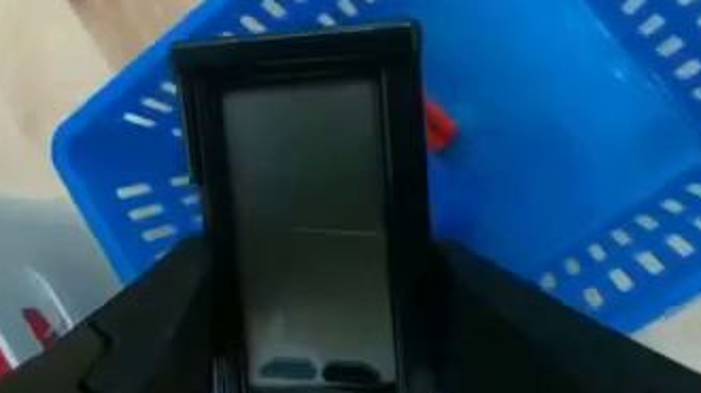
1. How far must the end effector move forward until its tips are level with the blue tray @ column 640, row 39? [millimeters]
85
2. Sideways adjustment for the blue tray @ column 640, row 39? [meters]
0.09 to the right
